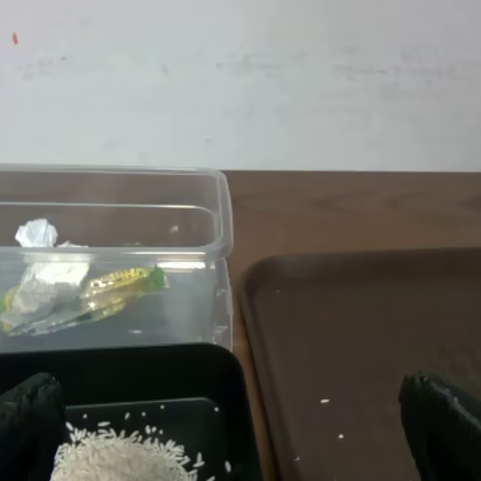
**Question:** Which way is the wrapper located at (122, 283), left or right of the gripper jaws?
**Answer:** Hmm, left.

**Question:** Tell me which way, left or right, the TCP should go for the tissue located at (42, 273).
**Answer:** Should be left.

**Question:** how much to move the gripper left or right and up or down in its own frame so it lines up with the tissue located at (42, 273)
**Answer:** Aligning the claw with the tissue located at (42, 273) in the gripper's own frame takes 121 millimetres to the left and 69 millimetres down.

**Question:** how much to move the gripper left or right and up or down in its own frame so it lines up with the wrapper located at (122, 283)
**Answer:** It's 71 millimetres to the left and 79 millimetres down.

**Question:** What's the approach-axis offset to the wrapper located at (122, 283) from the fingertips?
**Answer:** The wrapper located at (122, 283): 173 millimetres.

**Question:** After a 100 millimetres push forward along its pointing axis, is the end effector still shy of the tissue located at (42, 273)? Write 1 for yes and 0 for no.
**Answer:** 1

